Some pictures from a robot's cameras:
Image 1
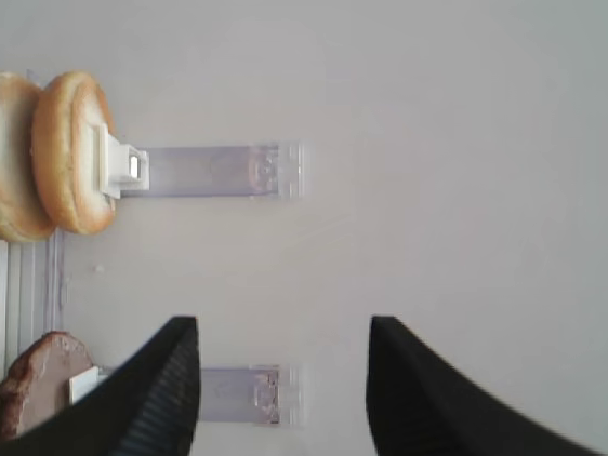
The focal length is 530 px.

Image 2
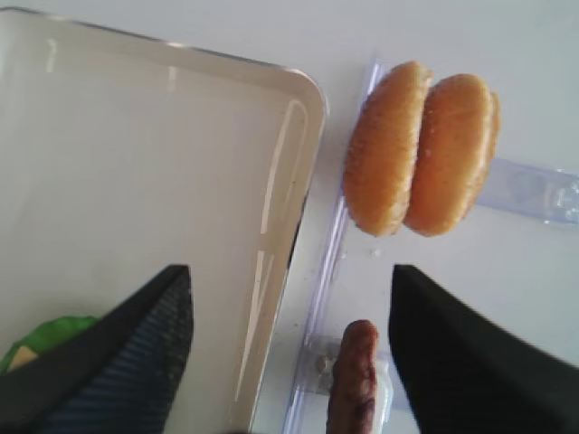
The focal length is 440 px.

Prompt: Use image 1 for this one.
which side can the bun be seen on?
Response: Left

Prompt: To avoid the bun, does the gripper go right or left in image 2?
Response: Left

